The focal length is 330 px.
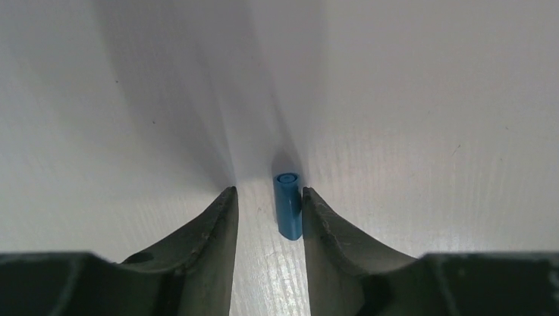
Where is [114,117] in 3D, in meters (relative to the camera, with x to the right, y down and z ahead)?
(-0.067, -0.017, 0.129)

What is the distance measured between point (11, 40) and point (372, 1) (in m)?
0.132

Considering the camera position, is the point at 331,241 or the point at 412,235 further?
the point at 412,235

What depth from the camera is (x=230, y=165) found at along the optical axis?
14.4 cm

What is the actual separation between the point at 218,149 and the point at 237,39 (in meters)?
0.047

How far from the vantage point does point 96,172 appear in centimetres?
13.9

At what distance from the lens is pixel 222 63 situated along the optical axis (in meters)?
0.125

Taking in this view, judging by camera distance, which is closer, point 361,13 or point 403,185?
point 361,13

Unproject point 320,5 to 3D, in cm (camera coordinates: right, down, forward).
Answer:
(1.5, -5.6, 12.0)

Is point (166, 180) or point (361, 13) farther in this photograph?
point (166, 180)

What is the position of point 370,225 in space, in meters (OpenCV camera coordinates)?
(0.046, 0.034, 0.168)

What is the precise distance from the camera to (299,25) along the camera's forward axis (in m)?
0.122

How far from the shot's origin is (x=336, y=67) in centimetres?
13.0

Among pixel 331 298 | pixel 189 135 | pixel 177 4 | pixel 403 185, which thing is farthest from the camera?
pixel 403 185

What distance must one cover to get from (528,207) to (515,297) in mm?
180

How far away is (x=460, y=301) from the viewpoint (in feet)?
0.104

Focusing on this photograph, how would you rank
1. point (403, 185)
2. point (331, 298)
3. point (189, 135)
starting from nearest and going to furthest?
point (331, 298), point (189, 135), point (403, 185)

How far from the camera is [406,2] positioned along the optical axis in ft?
0.401

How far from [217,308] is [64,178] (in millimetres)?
96

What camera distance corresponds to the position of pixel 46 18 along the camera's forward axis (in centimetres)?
11.2

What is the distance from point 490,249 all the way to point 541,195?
4.0cm

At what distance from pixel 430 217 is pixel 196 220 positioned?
0.409 feet

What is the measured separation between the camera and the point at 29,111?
125 mm
